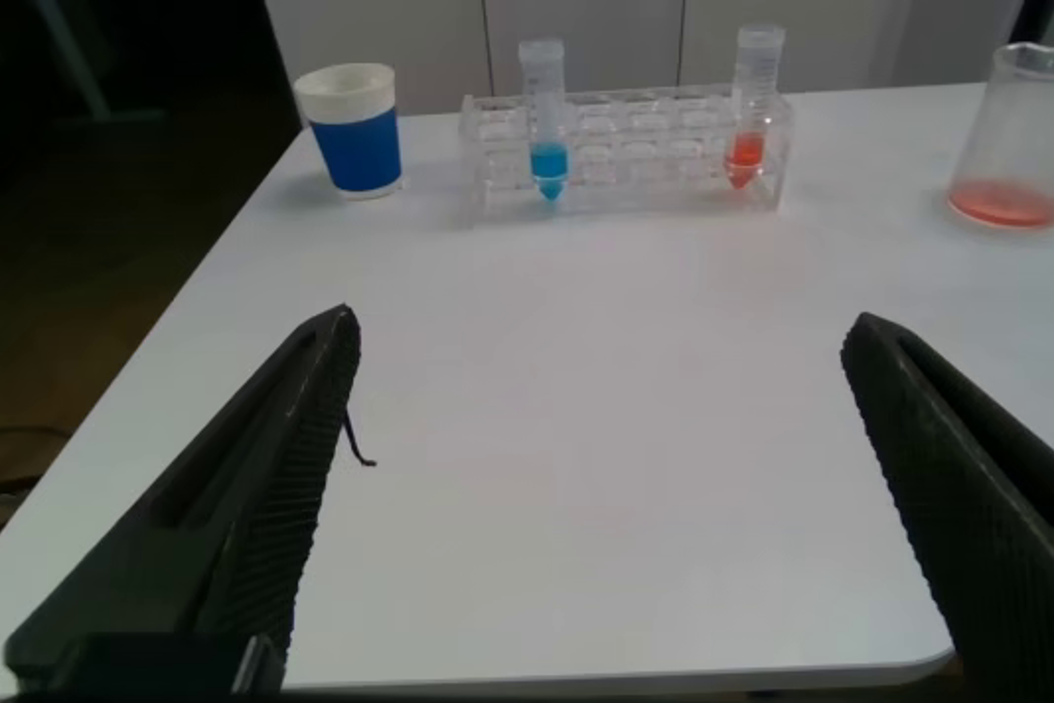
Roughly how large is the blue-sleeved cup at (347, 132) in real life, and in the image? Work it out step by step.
Actual size ≈ 10.7 cm
Endpoints: (343, 66), (352, 198)
Apparent size = sqrt((352 - 343)^2 + (198 - 66)^2) = 132 px
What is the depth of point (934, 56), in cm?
122.6
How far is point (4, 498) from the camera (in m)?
1.16
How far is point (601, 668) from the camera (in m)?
0.24
